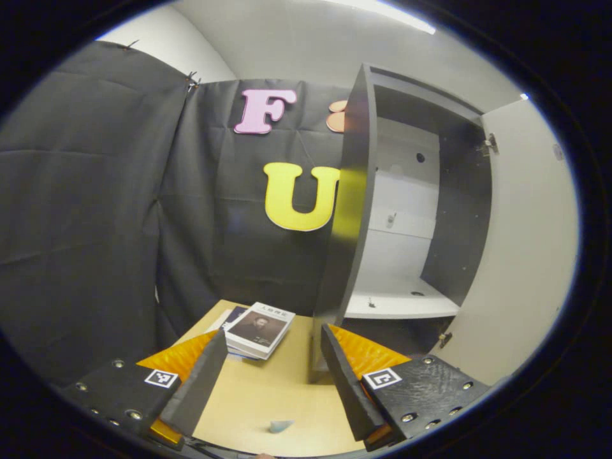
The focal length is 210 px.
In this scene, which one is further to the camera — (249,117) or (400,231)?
(249,117)

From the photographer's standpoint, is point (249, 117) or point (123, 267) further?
point (249, 117)

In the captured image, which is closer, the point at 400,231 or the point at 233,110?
the point at 400,231

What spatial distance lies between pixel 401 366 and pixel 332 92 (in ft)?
3.850

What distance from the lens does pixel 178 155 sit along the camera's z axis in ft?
2.558

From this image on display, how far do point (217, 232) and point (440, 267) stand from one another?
0.920 m

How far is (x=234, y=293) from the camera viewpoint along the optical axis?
0.907m

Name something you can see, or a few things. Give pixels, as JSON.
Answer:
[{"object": "cabinet", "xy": [354, 211]}]

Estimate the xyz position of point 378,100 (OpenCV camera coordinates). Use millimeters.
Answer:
(244, -447, 482)

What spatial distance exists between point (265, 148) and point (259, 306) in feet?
2.564

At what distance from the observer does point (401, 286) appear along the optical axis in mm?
583

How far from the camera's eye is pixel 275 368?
524mm

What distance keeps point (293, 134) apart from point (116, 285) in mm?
1204

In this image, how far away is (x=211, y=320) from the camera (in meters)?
0.712

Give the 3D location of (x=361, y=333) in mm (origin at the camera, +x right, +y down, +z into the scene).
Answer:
(202, 393, 589)

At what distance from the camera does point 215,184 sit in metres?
0.846

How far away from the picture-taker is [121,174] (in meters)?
0.603

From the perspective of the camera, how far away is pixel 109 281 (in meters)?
0.611
